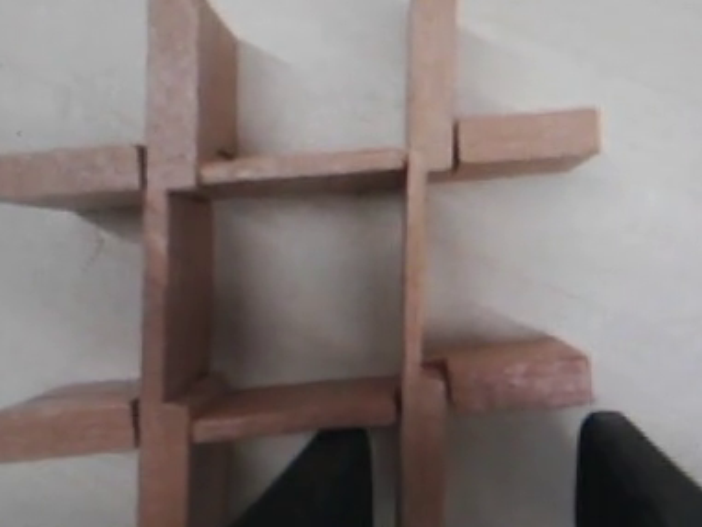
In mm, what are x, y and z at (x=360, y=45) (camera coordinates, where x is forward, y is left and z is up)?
(139, -1, 33)

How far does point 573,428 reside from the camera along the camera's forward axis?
13.8 cm

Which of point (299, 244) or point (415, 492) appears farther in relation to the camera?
point (299, 244)

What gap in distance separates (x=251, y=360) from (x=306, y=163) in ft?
0.126

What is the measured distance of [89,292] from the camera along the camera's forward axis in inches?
5.55

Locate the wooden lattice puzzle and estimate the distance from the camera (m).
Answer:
[295, 172], 0.115 m

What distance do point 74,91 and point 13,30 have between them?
12 mm

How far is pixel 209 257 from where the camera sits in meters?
0.137

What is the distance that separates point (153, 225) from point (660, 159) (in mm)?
76

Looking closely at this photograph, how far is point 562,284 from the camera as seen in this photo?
13.8cm

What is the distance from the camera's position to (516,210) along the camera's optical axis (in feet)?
0.452

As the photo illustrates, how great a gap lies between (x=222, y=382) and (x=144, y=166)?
3.6 cm

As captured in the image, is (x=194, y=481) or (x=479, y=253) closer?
(x=194, y=481)

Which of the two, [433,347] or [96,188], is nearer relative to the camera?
[96,188]

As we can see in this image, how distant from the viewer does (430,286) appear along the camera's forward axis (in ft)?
0.453

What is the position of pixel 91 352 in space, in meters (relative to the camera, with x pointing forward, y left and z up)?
(0.141, 0.039, -0.013)

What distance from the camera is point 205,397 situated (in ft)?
0.413

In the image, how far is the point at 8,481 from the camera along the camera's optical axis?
5.59 inches
